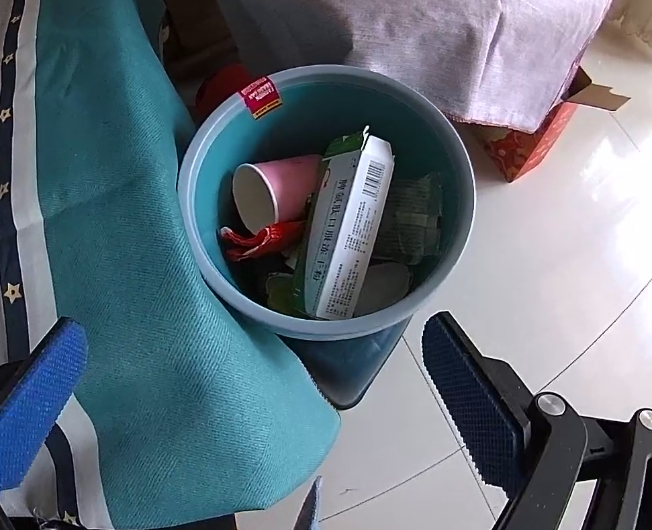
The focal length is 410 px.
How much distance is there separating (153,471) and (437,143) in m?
0.317

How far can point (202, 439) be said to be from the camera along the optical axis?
21.6cm

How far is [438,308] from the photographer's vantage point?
2.319ft

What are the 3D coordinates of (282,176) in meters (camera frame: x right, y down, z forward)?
(-0.038, -0.079, 0.360)

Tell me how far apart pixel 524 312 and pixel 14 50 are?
2.829 feet

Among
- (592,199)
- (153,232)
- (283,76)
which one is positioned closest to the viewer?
(153,232)

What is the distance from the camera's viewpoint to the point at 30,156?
0.255 m

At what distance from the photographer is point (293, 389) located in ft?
0.956

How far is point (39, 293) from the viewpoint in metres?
0.225

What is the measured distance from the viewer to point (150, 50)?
0.340 meters

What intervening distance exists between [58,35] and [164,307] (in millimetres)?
312

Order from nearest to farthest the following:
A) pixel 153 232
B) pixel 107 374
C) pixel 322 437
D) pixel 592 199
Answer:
pixel 107 374 → pixel 153 232 → pixel 322 437 → pixel 592 199

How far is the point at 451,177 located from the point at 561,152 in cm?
67.4

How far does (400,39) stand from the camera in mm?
331

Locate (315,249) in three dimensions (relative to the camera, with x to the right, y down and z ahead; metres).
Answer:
(-0.009, -0.013, 0.348)

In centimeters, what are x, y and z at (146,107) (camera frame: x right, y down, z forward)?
(-13.4, -11.8, 27.3)

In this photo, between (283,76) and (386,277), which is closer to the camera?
(283,76)

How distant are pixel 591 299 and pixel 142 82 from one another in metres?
0.835

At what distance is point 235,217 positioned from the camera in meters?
0.397

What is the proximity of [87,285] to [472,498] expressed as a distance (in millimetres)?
689

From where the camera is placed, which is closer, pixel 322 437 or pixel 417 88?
pixel 322 437

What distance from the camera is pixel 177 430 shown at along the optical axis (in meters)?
0.214

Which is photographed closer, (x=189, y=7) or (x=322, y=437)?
(x=322, y=437)
